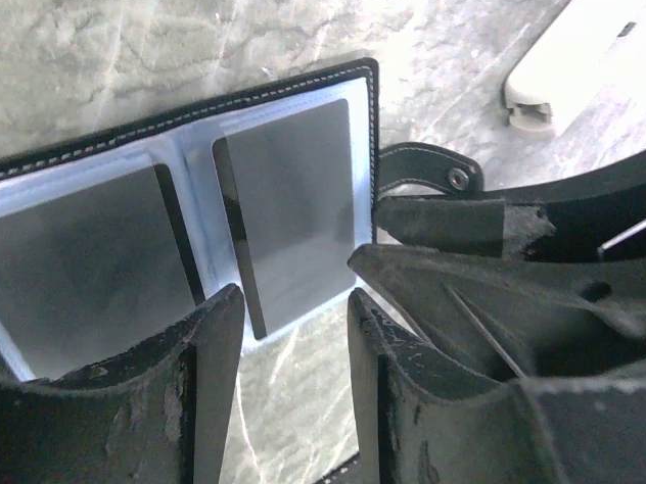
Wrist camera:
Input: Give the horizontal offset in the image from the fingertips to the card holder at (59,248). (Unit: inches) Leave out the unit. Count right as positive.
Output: -2.5
